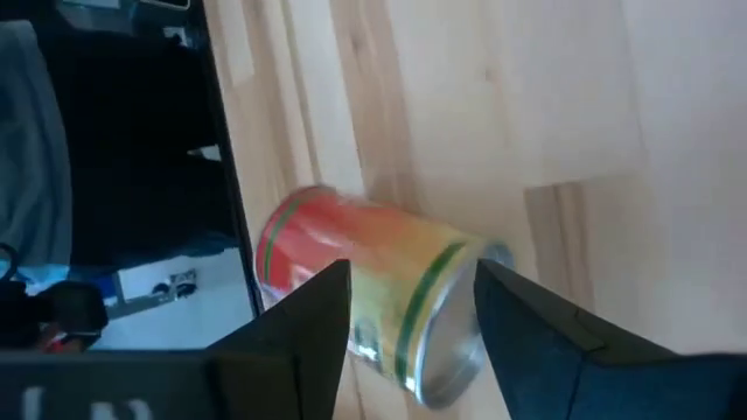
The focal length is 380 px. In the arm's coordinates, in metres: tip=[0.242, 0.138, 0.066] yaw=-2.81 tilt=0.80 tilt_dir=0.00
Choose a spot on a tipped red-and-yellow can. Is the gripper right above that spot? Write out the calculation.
Tipped red-and-yellow can: at (374, 306)
Where the gripper would land: (461, 261)
Error right in the picture ≈ -0.024 m
Error up in the picture ≈ -0.018 m
Picture right, in the arm's axes = (cos(yaw), sin(yaw)) = (cos(-2.81), sin(-2.81)) = (-0.946, -0.326)
Picture up, in the arm's axes = (-sin(yaw), cos(yaw)) = (0.326, -0.946)
Move = error right * picture right + error up * picture up = -0.024 * (-0.946, -0.326) + (-0.018) * (0.326, -0.946) = (0.017, 0.025) m
Goal = tip + move = (0.242, 0.138) + (0.017, 0.025) = (0.259, 0.163) m
Length of the move = sqrt(0.017^2 + 0.025^2) = 0.030 m
Lined up (within 0.02 m)? 0.030 >= 0.02, so no
